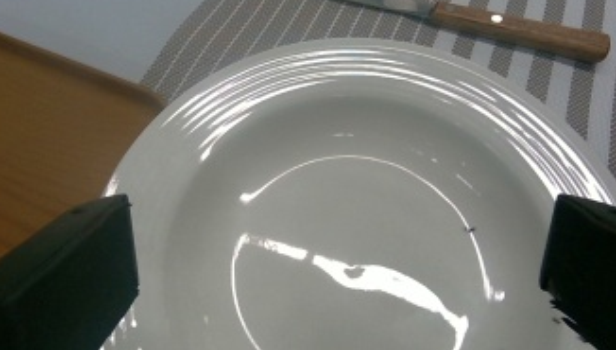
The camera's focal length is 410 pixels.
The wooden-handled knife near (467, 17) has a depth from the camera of 0.246m.
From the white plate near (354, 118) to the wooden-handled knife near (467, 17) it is 0.108m.
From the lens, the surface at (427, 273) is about 0.174m away.
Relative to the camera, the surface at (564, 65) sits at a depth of 0.239m.
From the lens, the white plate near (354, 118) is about 0.199m away.
